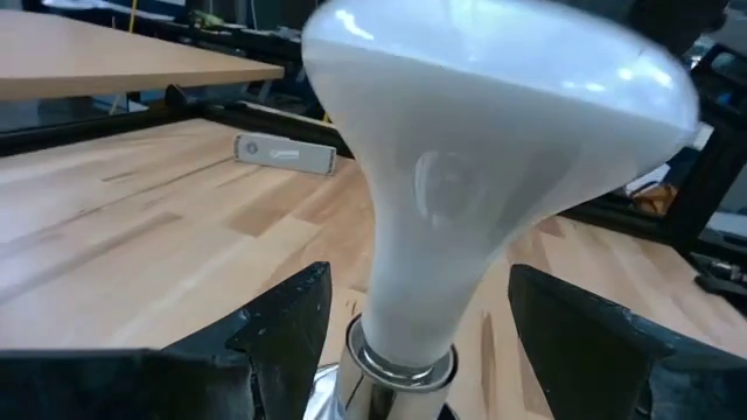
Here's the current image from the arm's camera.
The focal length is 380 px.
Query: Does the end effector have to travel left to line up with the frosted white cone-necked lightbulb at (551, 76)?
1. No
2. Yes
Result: 1. No
